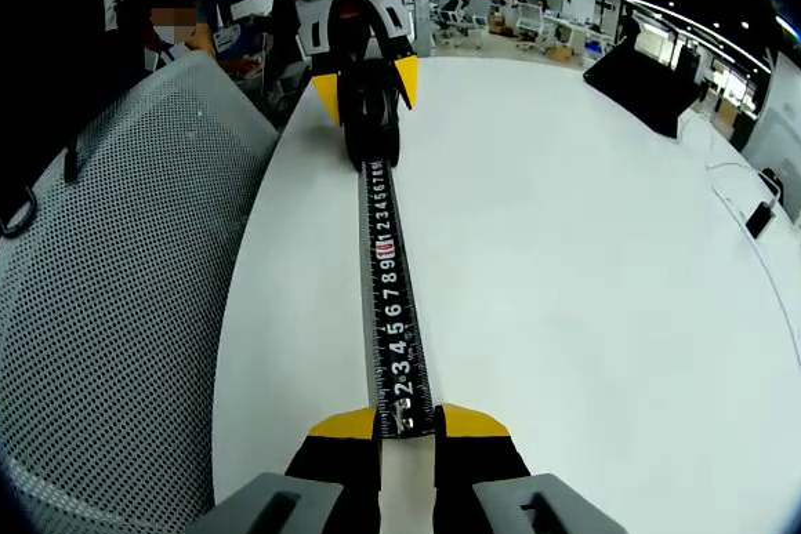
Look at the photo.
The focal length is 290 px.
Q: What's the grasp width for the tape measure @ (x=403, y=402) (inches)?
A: Around 0.9 inches
